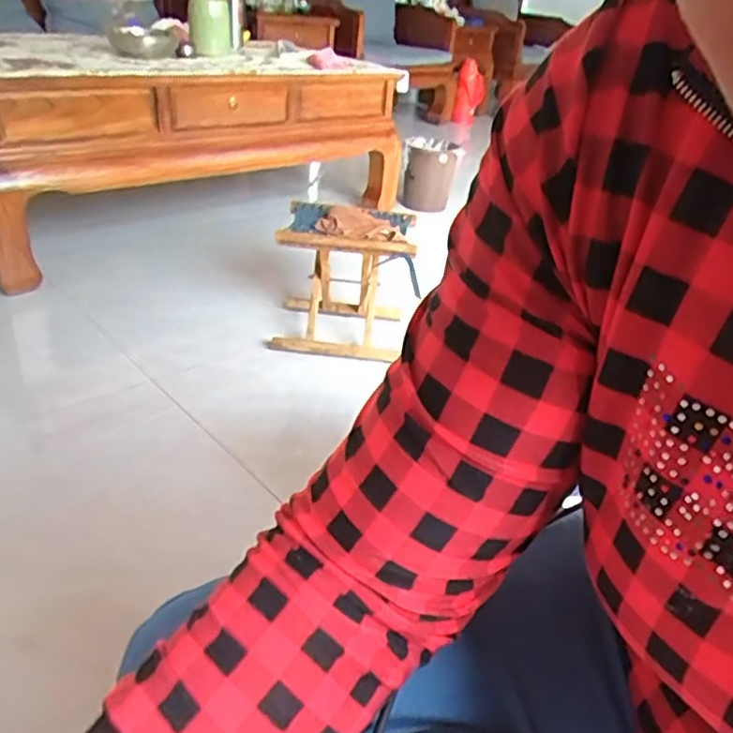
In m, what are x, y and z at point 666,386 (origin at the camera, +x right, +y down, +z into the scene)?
(0.100, 0.007, 0.208)

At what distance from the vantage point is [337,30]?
7.985 feet

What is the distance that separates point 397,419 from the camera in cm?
26.8

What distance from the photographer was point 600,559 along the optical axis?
26.3cm

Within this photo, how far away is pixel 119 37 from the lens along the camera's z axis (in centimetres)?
165.2

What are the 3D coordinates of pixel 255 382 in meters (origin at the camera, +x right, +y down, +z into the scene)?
(-0.245, 0.036, 1.380)

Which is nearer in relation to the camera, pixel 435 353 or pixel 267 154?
pixel 435 353

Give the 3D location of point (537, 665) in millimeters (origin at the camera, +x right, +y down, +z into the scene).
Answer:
(97, 170, 356)

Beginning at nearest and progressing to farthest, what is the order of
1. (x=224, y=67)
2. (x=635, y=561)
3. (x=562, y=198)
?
(x=562, y=198)
(x=635, y=561)
(x=224, y=67)

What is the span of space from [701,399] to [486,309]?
7.9cm

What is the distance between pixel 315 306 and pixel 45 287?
2.968ft

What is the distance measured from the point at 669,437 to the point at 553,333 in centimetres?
5.3

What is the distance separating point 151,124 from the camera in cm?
169.3

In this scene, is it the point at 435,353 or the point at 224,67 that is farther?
the point at 224,67

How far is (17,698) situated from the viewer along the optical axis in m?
0.767

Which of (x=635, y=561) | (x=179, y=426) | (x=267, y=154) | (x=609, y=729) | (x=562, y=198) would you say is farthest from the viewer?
(x=267, y=154)

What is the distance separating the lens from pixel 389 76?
191.1 cm

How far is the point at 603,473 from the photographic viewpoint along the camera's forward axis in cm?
24.9

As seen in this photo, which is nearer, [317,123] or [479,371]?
[479,371]

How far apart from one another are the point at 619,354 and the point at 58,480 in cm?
111.7

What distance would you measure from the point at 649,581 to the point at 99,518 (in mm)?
1045

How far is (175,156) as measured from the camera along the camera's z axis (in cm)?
173.8

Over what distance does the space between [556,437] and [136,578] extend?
3.008 ft
